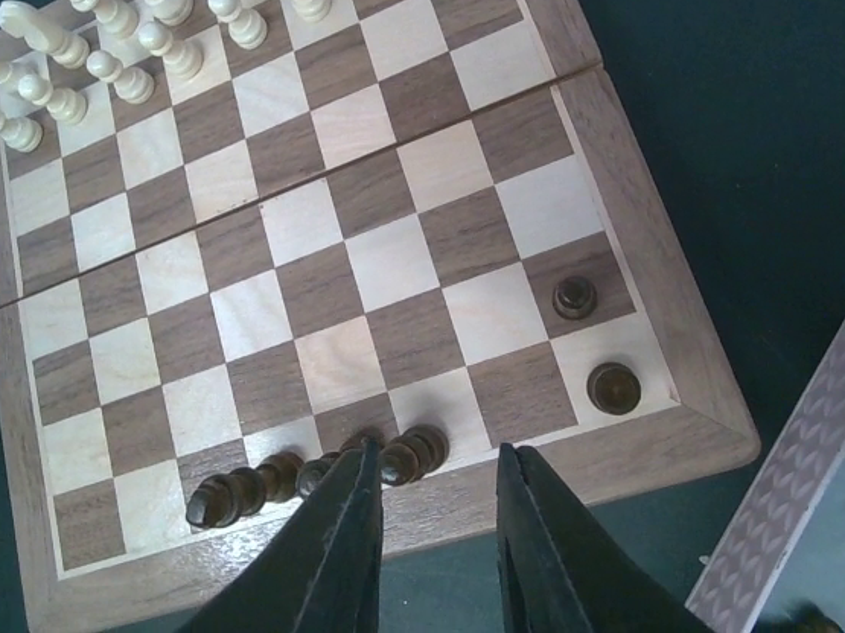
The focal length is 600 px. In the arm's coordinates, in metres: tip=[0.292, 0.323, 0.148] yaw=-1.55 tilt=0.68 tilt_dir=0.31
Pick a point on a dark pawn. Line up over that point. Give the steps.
Dark pawn: pixel (413, 455)
Where the gripper would land: (511, 430)
Error right in the picture ≈ -0.027 m
Error up in the picture ≈ -0.005 m
Picture right, in the arm's axes = (cos(yaw), sin(yaw)) = (cos(-1.55), sin(-1.55)) = (0.021, -1.000)
Picture up, in the arm's axes = (-sin(yaw), cos(yaw)) = (1.000, 0.021)
Move = error right × picture right + error up × picture up = -0.027 × (0.021, -1.000) + (-0.005) × (1.000, 0.021) = (-0.006, 0.027) m
New position = tip + move = (0.292, 0.323) + (-0.006, 0.027) = (0.286, 0.350) m
Length of the move = √((-0.006)² + 0.027²) = 0.028 m
Lined up before moving (within 0.02 m)? 0.028 ≥ 0.02, so no
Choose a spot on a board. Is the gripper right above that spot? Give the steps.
Board: pixel (369, 291)
Where the gripper would land: (511, 430)
Error right in the picture ≈ -0.052 m
Error up in the picture ≈ 0.050 m
Picture right, in the arm's axes = (cos(yaw), sin(yaw)) = (cos(-1.55), sin(-1.55)) = (0.021, -1.000)
Picture up, in the arm's axes = (-sin(yaw), cos(yaw)) = (1.000, 0.021)
Move = error right × picture right + error up × picture up = -0.052 × (0.021, -1.000) + 0.050 × (1.000, 0.021) = (0.049, 0.053) m
New position = tip + move = (0.292, 0.323) + (0.049, 0.053) = (0.341, 0.376) m
Length of the move = √(0.049² + 0.053²) = 0.072 m
Lined up (within 0.02 m)? 0.072 ≥ 0.02, so no
